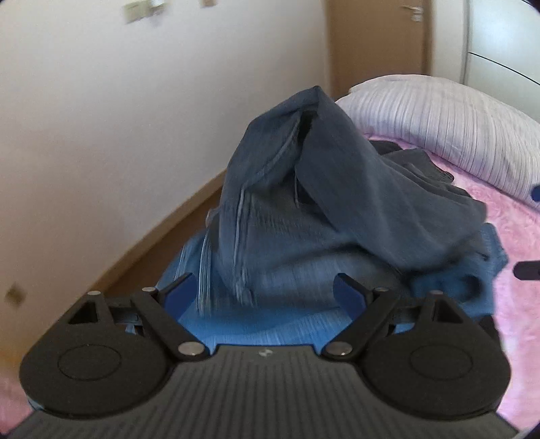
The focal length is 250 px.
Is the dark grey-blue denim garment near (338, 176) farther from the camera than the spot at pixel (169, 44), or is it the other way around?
The more distant is the spot at pixel (169, 44).
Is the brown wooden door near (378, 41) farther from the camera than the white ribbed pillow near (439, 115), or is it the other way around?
The more distant is the brown wooden door.
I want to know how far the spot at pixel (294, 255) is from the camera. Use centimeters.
Close to 21.9 cm.
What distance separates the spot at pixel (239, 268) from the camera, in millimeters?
About 219 mm.
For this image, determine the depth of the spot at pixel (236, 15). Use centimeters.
The camera is 107.7 cm from the spot at pixel (236, 15).
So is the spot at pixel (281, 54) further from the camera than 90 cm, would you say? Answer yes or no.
yes
